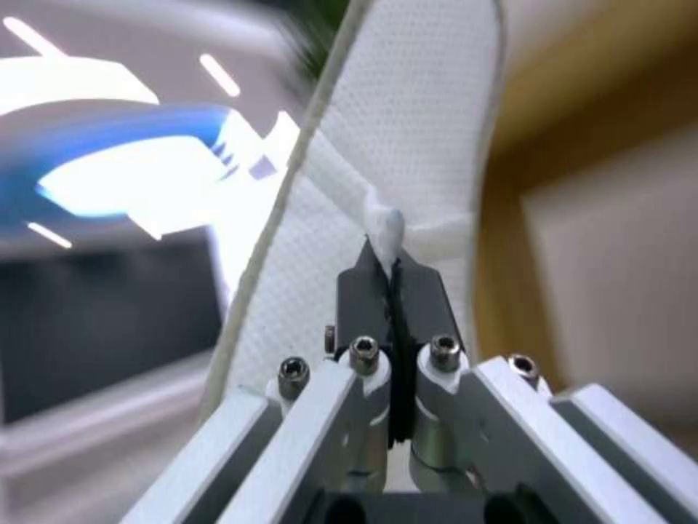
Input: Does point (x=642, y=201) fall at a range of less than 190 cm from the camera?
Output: Yes.
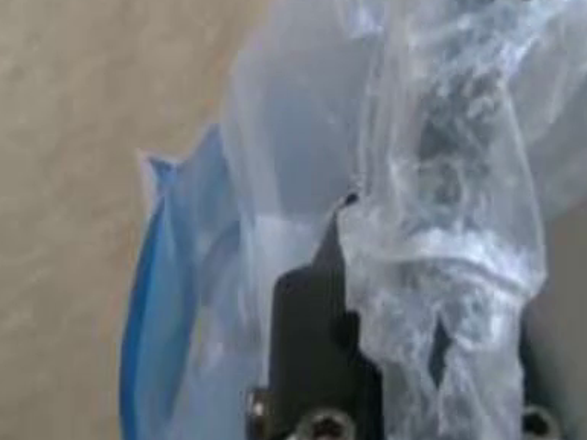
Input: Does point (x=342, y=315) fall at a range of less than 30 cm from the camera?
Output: Yes.
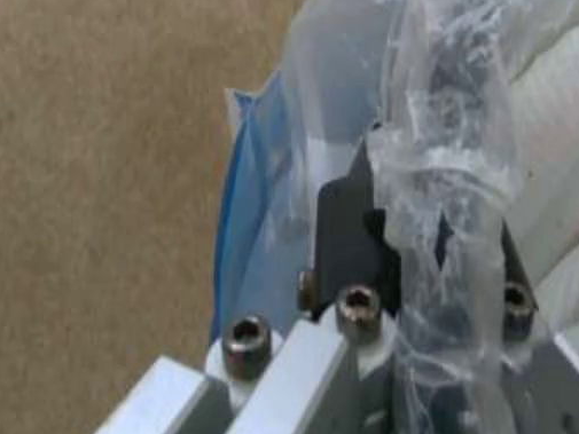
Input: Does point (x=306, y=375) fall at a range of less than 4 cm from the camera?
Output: No.
